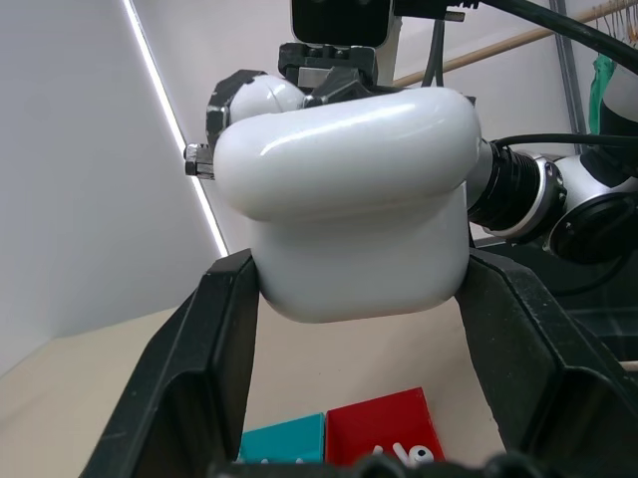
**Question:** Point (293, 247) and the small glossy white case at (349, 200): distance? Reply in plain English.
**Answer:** Somewhere around 0.02 m.

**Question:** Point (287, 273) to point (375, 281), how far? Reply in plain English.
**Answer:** They're about 0.02 m apart.

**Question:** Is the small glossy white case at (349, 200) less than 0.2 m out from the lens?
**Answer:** yes

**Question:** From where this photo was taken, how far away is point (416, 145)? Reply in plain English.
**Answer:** I'd estimate 0.07 m.

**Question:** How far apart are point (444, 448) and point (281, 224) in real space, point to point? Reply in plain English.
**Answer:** Looks like 0.24 m.

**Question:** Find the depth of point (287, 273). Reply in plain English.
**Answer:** 0.09 m from the camera.

